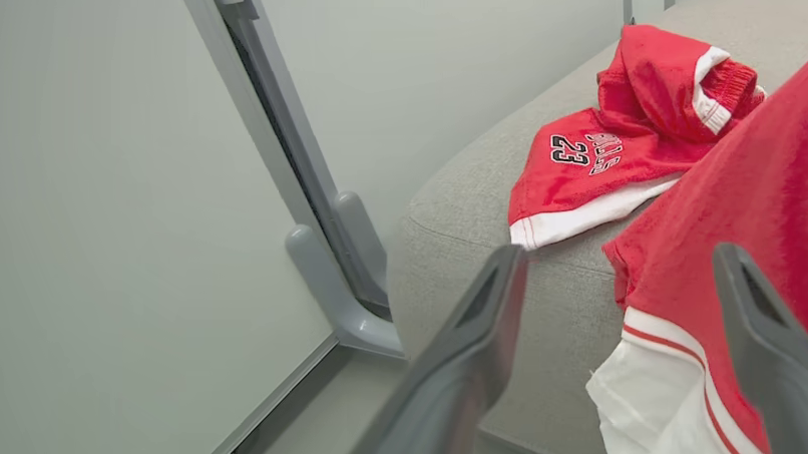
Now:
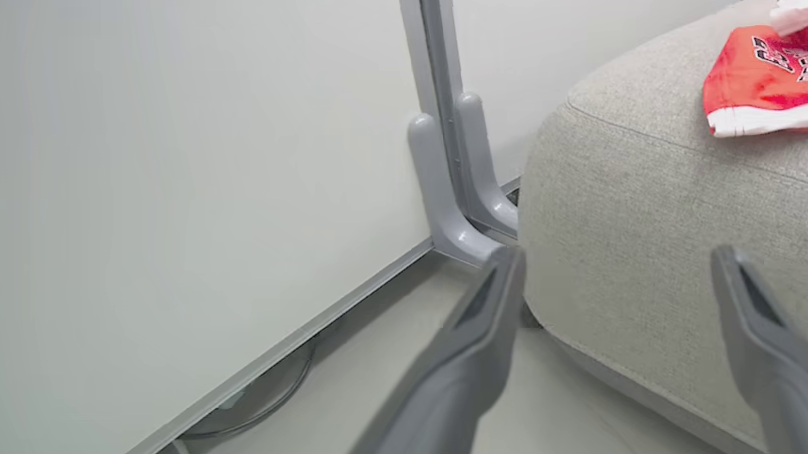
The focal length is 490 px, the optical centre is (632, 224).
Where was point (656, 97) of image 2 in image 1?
[478, 203]
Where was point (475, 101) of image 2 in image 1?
[352, 198]
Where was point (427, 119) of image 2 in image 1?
[304, 229]
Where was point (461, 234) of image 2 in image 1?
[361, 324]
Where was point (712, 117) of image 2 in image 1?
[513, 228]
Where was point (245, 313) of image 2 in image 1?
[153, 452]
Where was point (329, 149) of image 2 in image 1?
[206, 284]
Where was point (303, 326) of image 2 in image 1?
[215, 449]
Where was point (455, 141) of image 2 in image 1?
[340, 237]
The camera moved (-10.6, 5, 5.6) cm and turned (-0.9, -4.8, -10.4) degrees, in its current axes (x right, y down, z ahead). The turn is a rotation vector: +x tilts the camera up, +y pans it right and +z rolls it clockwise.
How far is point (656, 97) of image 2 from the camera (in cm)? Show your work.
Match in image 1: (478, 203)
Lens distortion: small
Corrected for the turn = (478, 203) rotated by (0.9, 4.8, 10.4) degrees = (528, 173)
Shift in x = 528 - 656 = -128 px
Pixels from centre = 528 - 632 = -104 px
Depth = (focal length · move right - pixels from centre · move ahead) / shift = (490 · (-10.6) - (-104) · 5.6) / (-128) = (-5194 - (-582.4)) / (-128) = -4611.6 / (-128) = 36.0 cm
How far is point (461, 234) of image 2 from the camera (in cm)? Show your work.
Match in image 1: (361, 324)
Lens distortion: small
Corrected for the turn = (361, 324) rotated by (0.9, 4.8, 10.4) degrees = (401, 267)
Shift in x = 401 - 461 = -60 px
Pixels from centre = 401 - 632 = -231 px
Depth = (focal length · move right - pixels from centre · move ahead) / shift = (490 · (-10.6) - (-231) · 5.6) / (-60) = (-5194 - (-1293.6)) / (-60) = -3900.4 / (-60) = 65.0 cm
